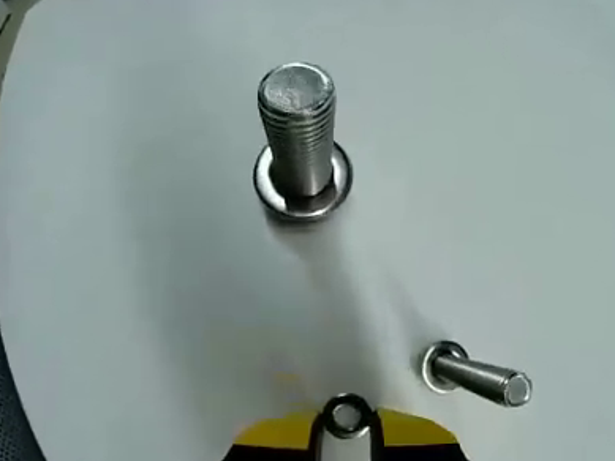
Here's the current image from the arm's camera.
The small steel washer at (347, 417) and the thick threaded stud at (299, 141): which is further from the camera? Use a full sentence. Of the small steel washer at (347, 417) and the thick threaded stud at (299, 141), the more remote from the camera is the small steel washer.
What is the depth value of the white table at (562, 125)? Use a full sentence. The white table at (562, 125) sits 14.8 cm from the camera.
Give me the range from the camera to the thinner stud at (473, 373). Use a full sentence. From the viewpoint of this photo, the thinner stud at (473, 373) is 8.0 cm away.
